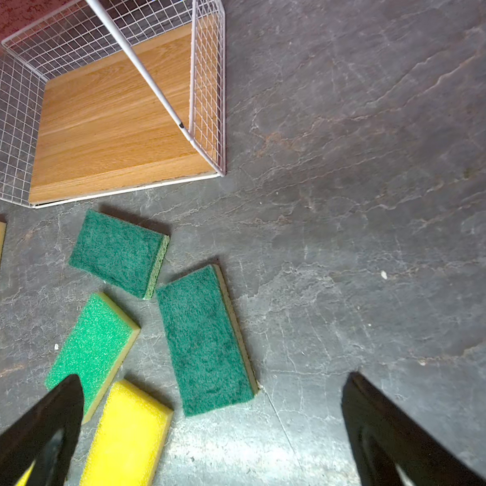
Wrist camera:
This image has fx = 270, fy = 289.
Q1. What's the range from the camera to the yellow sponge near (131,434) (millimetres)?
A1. 265 millimetres

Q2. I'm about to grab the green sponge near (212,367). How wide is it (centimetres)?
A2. 7.2 centimetres

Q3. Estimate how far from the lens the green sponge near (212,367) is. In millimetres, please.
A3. 246 millimetres

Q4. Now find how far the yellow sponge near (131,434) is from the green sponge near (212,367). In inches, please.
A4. 4.2 inches

